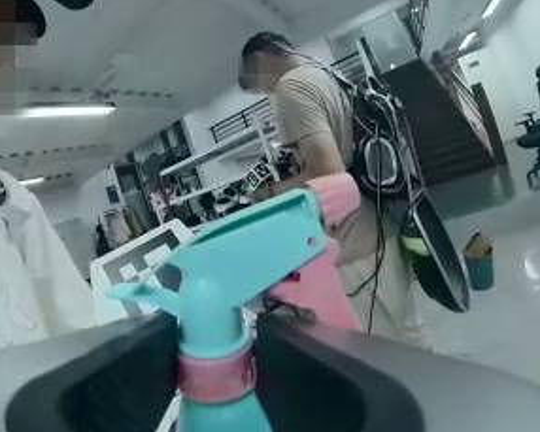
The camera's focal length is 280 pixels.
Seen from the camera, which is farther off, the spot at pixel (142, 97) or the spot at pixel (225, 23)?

the spot at pixel (142, 97)

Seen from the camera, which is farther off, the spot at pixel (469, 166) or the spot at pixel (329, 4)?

the spot at pixel (469, 166)

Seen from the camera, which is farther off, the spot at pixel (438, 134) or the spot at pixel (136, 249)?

the spot at pixel (438, 134)

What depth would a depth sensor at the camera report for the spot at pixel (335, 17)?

2.76 m

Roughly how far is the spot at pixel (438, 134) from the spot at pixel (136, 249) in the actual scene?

6.07 m

